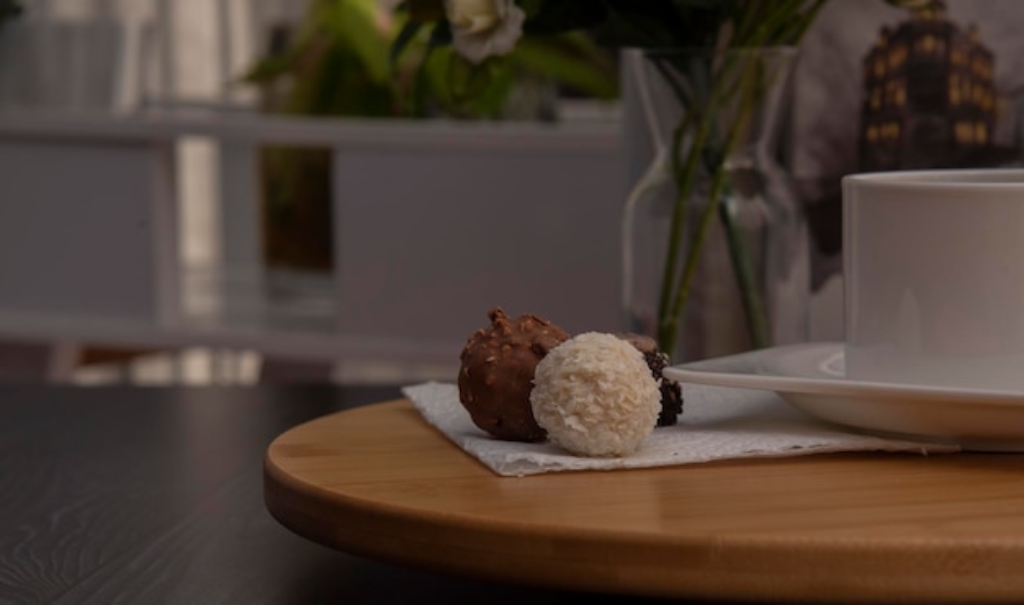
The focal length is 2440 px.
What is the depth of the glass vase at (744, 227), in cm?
82.0
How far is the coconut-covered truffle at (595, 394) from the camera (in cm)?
53.6
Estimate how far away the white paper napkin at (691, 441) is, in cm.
55.2
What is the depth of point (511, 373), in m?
0.56
